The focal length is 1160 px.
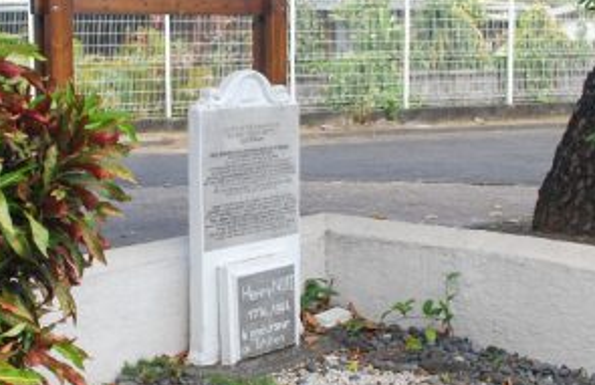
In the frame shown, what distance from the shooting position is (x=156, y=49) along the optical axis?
16.3 metres

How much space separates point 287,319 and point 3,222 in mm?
2543

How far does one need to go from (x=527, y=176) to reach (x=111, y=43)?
618cm

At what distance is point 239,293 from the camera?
5.48m

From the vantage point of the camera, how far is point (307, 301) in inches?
244

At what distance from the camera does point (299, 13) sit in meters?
17.5

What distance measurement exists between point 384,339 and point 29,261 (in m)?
2.53

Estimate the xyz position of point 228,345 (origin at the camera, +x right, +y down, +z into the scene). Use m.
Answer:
(-0.32, 0.72, 5.45)

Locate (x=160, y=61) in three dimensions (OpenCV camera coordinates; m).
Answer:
(-1.96, -1.87, 16.40)

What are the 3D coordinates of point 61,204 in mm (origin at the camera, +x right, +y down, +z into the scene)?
(-776, 40, 3757)

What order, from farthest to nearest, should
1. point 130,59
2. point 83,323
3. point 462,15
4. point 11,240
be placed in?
point 462,15, point 130,59, point 83,323, point 11,240

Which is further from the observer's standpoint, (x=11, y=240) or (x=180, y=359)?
(x=180, y=359)

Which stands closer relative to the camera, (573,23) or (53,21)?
(53,21)

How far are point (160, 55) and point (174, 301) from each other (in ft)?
36.7

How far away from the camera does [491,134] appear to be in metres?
18.0

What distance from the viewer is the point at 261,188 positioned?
5.70 metres

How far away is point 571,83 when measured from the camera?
20.8m

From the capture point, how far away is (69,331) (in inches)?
196

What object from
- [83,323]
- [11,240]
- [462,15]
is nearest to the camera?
[11,240]

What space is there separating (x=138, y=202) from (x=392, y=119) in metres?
8.67

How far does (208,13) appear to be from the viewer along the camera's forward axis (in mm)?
6004

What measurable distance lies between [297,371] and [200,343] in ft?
1.56

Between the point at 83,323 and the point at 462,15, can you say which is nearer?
the point at 83,323
